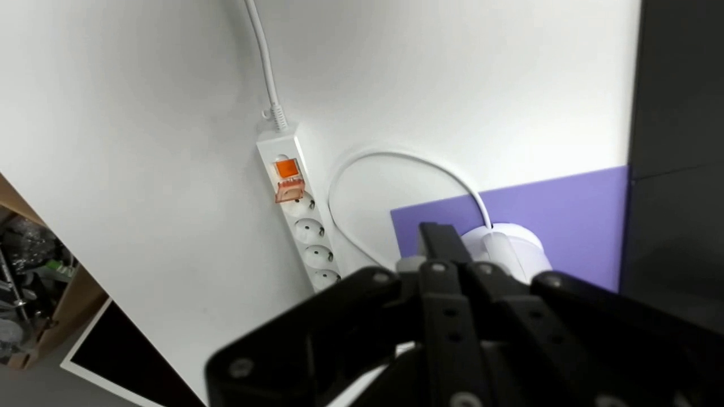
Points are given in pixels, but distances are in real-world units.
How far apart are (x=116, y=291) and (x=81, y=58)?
1.171 ft

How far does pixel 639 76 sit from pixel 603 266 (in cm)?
28.5

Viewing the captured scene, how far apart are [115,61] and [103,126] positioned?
0.086 m

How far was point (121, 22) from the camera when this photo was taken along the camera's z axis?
0.437 meters

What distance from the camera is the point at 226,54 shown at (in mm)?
455

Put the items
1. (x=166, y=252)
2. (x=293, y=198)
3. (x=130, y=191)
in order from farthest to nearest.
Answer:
(x=166, y=252) → (x=130, y=191) → (x=293, y=198)

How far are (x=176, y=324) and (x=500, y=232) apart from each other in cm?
53.8

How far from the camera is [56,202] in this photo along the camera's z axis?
0.556 m

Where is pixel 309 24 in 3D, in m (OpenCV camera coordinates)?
(-0.057, -0.192, 0.439)

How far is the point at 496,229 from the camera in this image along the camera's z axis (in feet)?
1.832

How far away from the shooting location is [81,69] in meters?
0.464

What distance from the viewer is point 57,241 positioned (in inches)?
42.45

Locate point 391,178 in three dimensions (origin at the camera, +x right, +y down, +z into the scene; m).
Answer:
(0.037, -0.035, 0.538)

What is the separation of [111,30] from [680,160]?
67.4 centimetres

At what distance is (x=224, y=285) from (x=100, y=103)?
12.01 inches

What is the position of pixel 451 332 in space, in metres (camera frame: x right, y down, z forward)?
(0.019, 0.028, 0.091)

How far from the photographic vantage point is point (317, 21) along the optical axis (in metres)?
0.437

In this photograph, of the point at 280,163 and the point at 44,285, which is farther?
the point at 44,285

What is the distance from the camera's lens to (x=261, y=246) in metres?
0.602

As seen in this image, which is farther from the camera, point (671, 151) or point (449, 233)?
point (671, 151)

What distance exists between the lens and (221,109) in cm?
49.0

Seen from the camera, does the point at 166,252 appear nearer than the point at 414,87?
No

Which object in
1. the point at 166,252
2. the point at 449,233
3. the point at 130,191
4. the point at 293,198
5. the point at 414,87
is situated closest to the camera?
the point at 449,233
